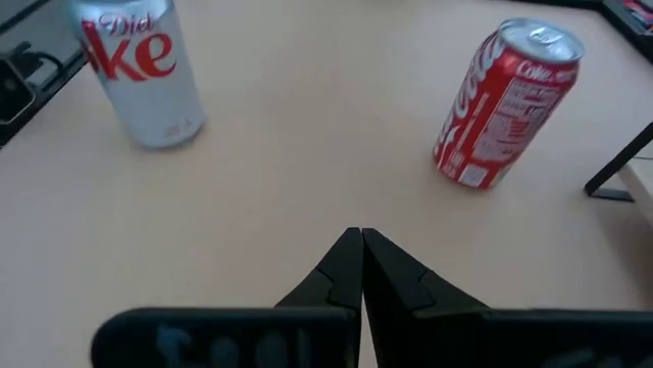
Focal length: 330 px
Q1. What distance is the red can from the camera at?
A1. 21.5 centimeters.

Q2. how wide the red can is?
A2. 6.4 centimeters.

